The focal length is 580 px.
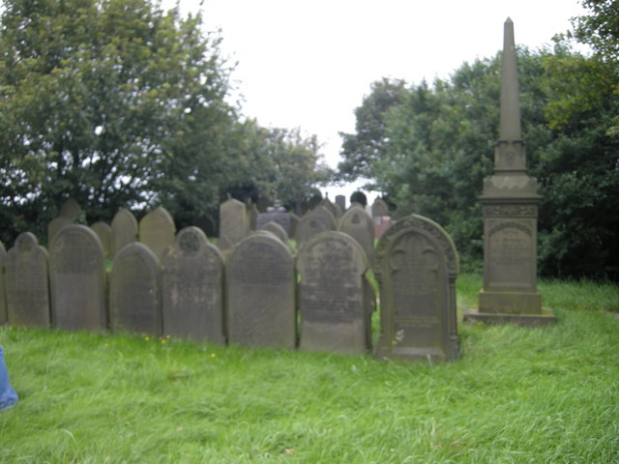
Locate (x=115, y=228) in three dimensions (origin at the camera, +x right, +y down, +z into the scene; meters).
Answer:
(-4.95, -0.09, 14.76)

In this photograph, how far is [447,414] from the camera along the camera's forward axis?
462 cm

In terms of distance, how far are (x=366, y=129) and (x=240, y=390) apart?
1665 inches

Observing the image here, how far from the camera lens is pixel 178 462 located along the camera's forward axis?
382 cm

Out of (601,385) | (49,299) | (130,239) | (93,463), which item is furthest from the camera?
(130,239)

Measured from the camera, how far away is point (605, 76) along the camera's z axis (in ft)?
27.5

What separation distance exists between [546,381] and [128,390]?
3811mm

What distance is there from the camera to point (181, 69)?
57.1 ft

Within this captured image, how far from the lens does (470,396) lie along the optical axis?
5023 mm

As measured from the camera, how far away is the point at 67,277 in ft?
26.0

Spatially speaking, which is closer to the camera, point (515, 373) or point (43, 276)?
point (515, 373)

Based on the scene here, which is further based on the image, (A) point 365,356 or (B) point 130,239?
(B) point 130,239

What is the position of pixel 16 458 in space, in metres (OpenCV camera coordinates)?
(-1.96, 1.52, 3.88)

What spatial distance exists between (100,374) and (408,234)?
3479 millimetres

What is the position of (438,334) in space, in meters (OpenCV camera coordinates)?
(1.40, 1.11, 6.26)

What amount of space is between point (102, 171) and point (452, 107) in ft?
33.7

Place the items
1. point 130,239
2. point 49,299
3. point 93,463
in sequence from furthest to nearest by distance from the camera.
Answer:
point 130,239 → point 49,299 → point 93,463

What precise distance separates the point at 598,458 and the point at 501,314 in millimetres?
3987

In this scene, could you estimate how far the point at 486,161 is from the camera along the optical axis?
43.0 ft

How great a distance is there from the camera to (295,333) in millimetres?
6879

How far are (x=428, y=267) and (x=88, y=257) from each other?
4558mm

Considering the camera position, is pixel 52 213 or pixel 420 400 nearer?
pixel 420 400

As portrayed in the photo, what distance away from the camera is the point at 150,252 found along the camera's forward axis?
7.46m
